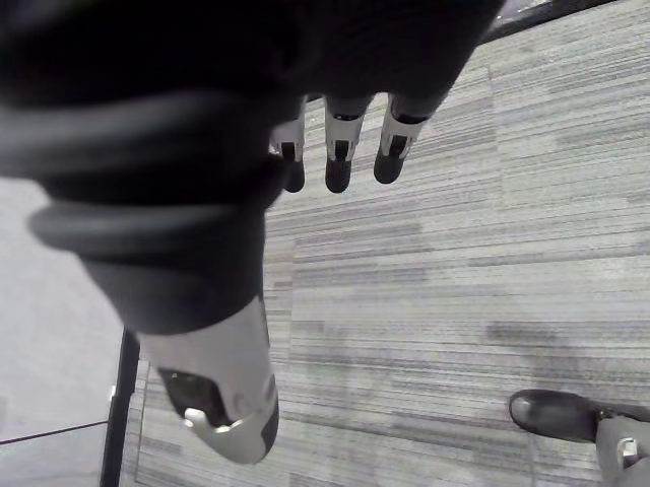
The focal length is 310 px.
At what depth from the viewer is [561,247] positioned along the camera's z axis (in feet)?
1.675

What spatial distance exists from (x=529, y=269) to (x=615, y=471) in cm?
29.5

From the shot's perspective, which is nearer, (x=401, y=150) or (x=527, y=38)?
(x=401, y=150)

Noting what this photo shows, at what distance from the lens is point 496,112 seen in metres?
0.603

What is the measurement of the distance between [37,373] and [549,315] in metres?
1.090

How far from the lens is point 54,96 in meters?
0.040

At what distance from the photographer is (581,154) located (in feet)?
1.716

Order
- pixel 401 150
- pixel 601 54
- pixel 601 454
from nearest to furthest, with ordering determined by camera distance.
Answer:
pixel 401 150
pixel 601 454
pixel 601 54

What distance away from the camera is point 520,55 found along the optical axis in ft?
1.977

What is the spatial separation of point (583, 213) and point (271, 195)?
0.636 metres

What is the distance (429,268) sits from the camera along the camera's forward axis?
1.976ft

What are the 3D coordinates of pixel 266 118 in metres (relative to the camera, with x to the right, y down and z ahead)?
(-0.009, -0.024, 0.054)

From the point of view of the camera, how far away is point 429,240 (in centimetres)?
61.3

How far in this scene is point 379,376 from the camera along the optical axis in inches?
23.88

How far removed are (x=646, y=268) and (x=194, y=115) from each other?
66.3cm

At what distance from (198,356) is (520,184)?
65.2 cm

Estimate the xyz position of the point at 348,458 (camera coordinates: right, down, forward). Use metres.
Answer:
(0.061, 0.404, 0.603)

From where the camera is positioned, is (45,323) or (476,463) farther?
(45,323)

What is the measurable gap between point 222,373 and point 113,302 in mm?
28

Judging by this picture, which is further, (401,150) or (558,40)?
(558,40)

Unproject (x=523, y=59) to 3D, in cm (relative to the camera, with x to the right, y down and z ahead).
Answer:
(40.7, -38.9, 59.8)

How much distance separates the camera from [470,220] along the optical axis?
0.585 metres

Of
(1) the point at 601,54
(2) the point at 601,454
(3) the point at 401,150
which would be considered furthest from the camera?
(1) the point at 601,54
